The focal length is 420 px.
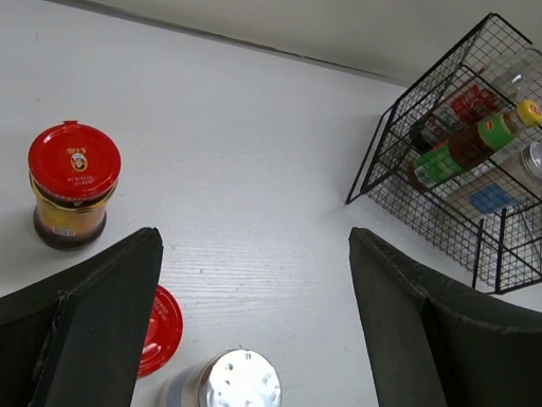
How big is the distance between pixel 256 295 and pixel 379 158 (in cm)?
31.5

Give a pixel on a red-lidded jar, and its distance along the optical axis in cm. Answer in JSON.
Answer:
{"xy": [72, 184], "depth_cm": 30.3}

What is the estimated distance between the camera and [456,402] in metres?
0.068

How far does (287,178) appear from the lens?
1.865ft

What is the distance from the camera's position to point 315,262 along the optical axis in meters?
0.530

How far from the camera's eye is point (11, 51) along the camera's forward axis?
0.472 m

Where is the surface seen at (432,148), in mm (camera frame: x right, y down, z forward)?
(230, -78, 586)

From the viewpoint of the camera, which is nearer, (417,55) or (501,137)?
(501,137)

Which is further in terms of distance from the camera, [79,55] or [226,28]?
[226,28]

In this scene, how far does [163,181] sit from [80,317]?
0.412m

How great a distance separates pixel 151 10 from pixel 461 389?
63.6 centimetres

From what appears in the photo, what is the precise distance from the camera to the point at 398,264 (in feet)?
0.340

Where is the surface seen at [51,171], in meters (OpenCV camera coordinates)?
(-0.161, -0.024, 0.300)

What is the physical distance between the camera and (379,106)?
73.1 centimetres

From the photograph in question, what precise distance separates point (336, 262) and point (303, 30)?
0.379 meters

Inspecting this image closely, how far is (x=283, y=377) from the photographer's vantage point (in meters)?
0.448

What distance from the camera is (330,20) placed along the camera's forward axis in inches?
25.78

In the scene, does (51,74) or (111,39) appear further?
(111,39)
